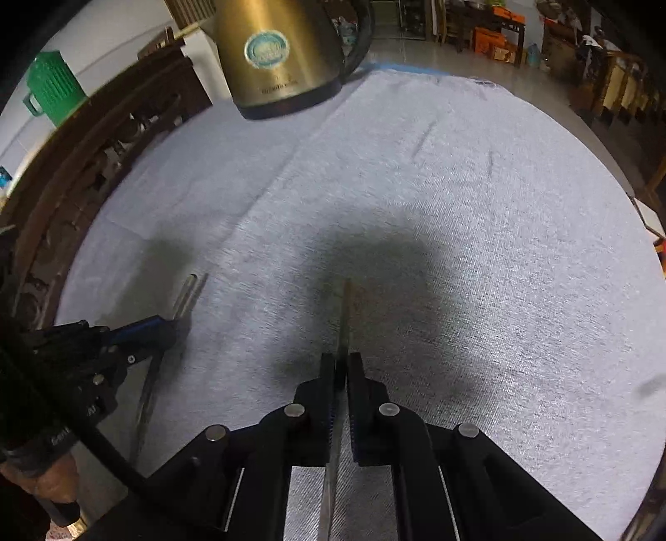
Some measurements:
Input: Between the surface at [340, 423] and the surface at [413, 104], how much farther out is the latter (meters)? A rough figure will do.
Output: 0.11 m behind.
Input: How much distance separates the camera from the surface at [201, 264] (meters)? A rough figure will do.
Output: Depth: 0.18 m.
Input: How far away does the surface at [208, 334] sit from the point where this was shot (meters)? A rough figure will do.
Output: It's 0.16 m away.
